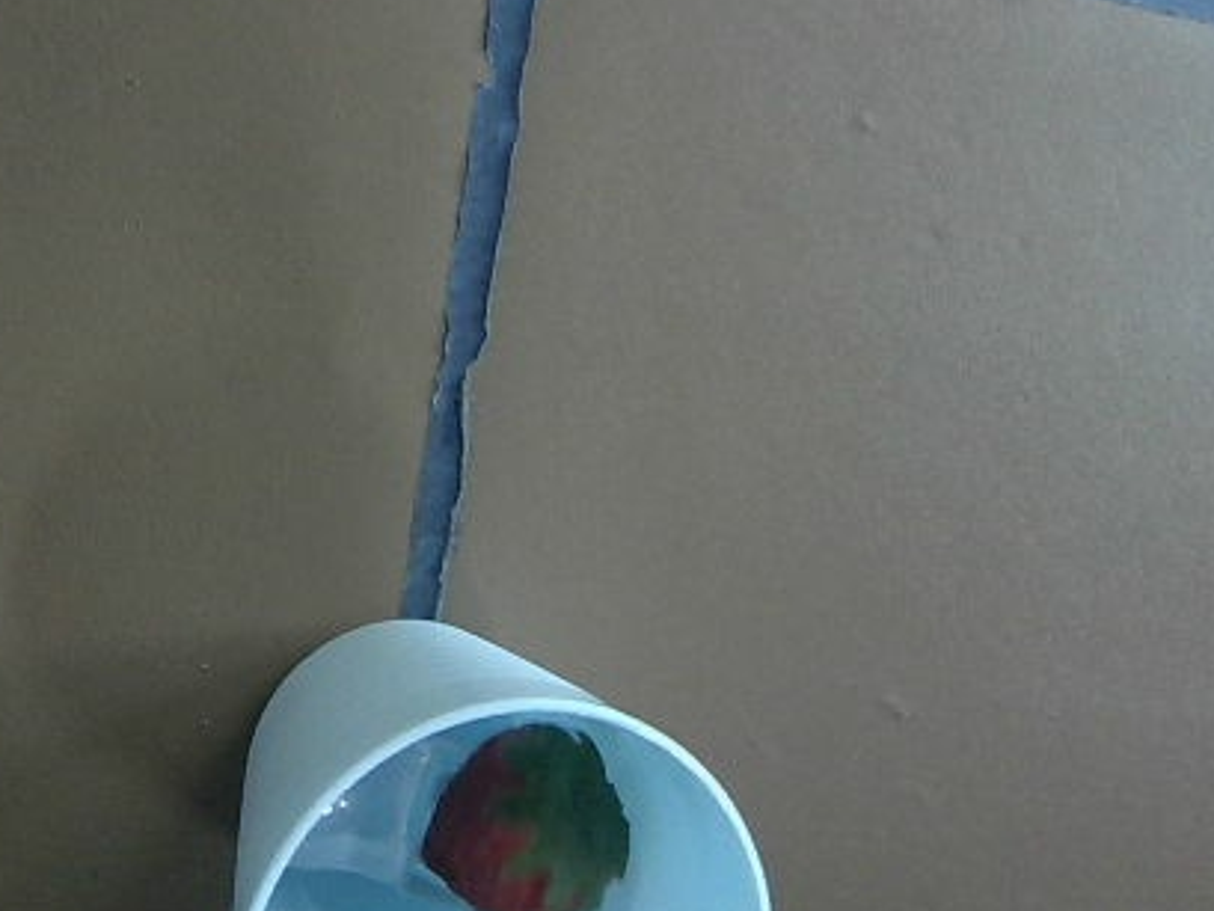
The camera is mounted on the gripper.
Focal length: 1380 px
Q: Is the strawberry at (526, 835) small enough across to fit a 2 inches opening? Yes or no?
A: yes
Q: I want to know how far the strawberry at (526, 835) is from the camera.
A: 9.9 inches
